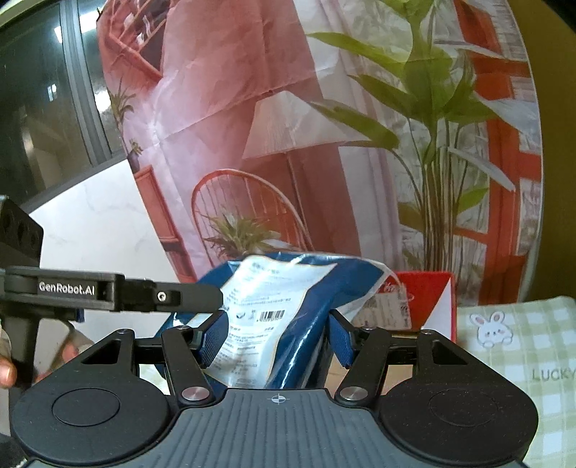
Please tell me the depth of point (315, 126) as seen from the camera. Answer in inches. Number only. 18.7
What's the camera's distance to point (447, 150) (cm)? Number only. 37.5
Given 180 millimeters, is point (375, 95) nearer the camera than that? nope
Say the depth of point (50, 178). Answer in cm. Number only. 95.8
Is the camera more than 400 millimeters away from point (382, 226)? yep
